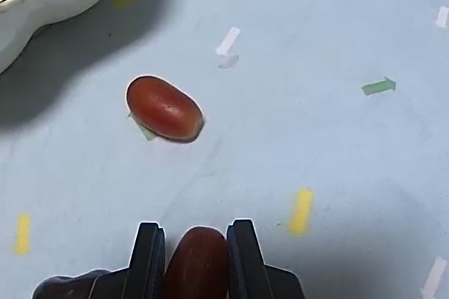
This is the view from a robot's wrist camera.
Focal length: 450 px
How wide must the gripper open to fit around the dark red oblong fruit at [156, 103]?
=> 0.7 in
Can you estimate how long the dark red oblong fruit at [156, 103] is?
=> 1.2 in
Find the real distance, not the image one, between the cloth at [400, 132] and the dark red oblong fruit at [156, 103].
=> 3.4 in
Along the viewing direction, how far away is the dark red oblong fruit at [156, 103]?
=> 6.1 in
